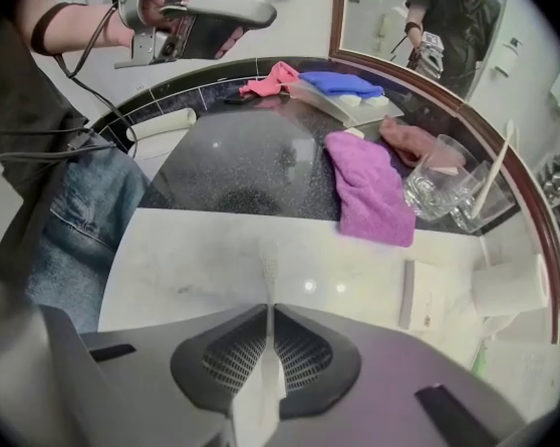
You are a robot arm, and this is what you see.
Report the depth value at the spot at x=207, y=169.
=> 22.1 centimetres.
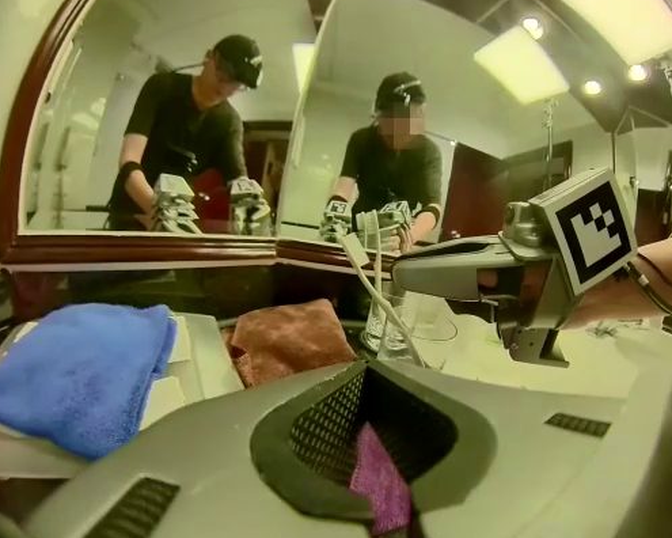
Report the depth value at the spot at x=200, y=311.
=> 27.5 centimetres.
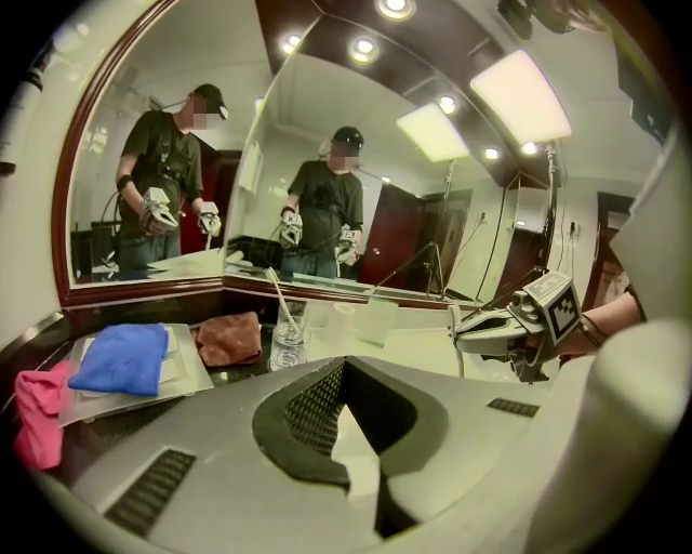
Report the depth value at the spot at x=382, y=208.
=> 196.5 centimetres.
